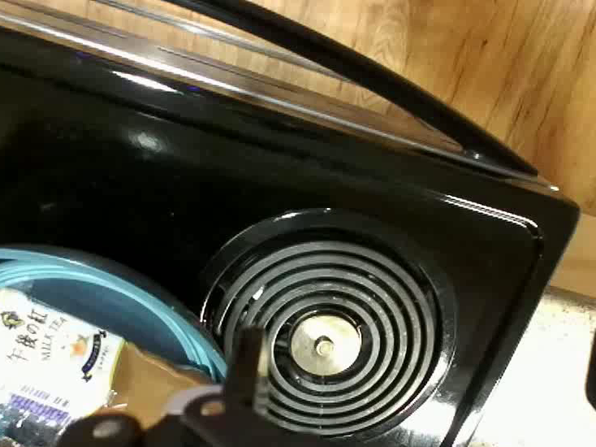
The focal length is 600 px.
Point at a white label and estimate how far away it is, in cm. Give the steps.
Location: (44, 356)
Edge pixels: (19, 411), (63, 313)
Span in pixels = sqrt((63 - 19)^2 + (411 - 313)^2) = 107 px
Physical span ≈ 7.0 cm
Depth = focal length * physical span / span in pixels = 600 * 7.0 / 107 = 39.3 cm
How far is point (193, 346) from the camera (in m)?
0.435
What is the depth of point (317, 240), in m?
0.475
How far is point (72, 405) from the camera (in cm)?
39.0
